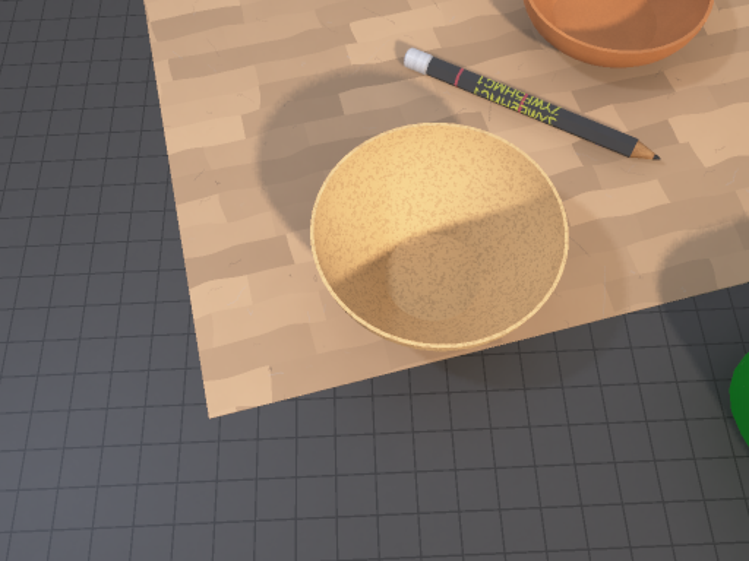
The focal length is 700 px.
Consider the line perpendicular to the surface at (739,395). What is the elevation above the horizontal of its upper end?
~0°.
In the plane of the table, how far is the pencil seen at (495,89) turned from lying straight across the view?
~29°.
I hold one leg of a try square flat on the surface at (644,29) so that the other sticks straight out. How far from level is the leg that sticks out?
~90°.
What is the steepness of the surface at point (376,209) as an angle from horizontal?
~53°.
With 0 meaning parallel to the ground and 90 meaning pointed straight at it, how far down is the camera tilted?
~65°.
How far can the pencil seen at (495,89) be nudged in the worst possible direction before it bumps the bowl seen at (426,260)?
~2.1 inches.
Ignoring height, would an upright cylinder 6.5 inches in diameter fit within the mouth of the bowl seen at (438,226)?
No.
